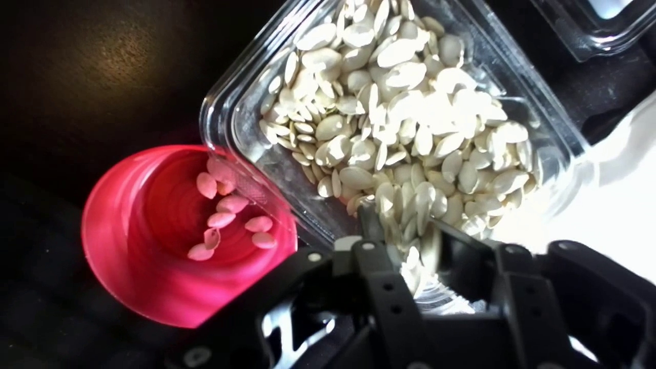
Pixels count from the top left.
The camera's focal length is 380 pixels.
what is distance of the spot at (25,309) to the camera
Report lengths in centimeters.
28.1

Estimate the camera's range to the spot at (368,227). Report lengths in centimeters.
15.1

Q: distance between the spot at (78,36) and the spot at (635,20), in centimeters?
33.8

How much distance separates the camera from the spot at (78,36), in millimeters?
222

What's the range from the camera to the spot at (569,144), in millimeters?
205

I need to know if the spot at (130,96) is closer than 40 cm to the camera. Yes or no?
yes

